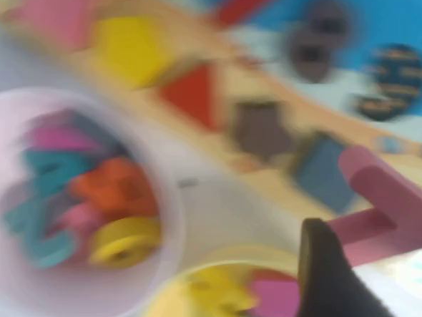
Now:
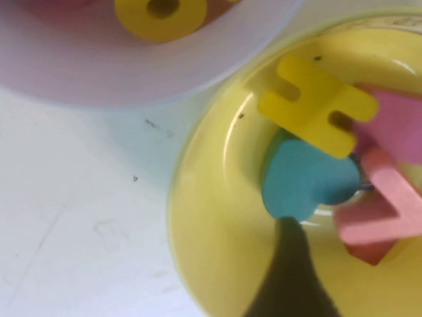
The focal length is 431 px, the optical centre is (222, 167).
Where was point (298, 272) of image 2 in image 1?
on the gripper
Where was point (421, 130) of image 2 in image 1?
[289, 297]
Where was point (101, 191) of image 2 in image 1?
out of view
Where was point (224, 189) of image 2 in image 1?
out of view
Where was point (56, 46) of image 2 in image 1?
[66, 284]
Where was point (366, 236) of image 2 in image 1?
out of view
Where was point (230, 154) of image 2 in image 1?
out of view
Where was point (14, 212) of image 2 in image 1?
out of view
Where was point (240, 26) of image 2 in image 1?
[152, 264]
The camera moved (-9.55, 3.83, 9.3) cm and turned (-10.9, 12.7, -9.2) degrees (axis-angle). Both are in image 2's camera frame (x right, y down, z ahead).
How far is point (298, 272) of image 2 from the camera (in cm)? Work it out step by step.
Same point in image 1: it moves with the camera, so can't triangulate
Depth ≈ 8.4 cm
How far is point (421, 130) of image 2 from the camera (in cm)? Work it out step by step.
Same point in image 1: (289, 297)
Lens distortion: small
With the camera's turn undone = (289, 297) rotated by (10.9, -12.7, 9.2) degrees = (178, 212)
Parallax in x = 178 − 421 = -243 px
Pixels from centre = 178 − 222 = -44 px
Depth = (focal length × move right − pixels from centre × move ahead) / parallax = (431 × (-9.55) − (-44) × 9.3) / (-243) = (-4116.05 − (-409.2)) / (-243) = -3706.85 / (-243) = 15.3 cm
